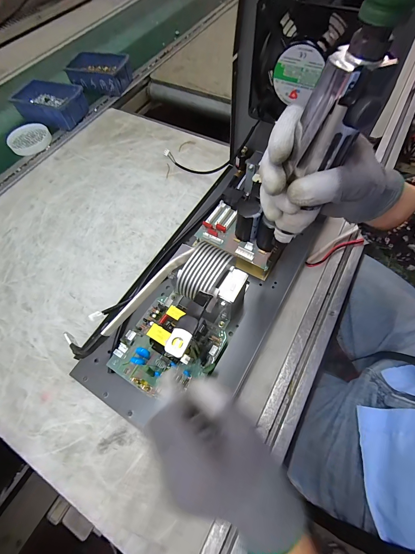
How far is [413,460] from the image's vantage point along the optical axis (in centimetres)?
29.6

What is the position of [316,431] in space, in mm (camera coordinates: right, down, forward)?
(167, 236, 391)

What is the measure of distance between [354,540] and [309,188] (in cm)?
44.5

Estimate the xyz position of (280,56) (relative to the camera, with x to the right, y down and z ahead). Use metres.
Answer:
(0.082, -0.247, 0.286)

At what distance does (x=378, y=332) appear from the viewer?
1.463ft

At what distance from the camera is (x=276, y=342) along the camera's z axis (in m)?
0.35

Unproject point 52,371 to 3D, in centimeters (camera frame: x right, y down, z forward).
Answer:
(-20.8, 12.7, 34.2)

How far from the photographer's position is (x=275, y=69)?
298 mm

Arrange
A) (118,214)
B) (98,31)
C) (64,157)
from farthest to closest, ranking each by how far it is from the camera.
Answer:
(98,31) > (64,157) > (118,214)

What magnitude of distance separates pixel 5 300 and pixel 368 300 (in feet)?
2.02

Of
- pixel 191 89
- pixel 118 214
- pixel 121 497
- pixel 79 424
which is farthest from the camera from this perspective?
pixel 191 89

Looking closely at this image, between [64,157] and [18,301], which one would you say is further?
[64,157]

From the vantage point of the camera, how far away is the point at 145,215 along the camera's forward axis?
0.46 meters

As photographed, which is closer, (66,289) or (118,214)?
(66,289)

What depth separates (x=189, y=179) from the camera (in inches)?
19.67

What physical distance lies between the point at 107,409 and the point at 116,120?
2.011 ft

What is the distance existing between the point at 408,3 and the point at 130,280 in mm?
375

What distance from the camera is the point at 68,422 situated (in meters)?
0.31

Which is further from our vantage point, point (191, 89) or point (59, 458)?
point (191, 89)

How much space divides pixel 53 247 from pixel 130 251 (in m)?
0.14

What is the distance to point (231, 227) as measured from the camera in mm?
394

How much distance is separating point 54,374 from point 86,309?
0.309 ft

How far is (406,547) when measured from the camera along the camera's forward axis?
27.8 cm
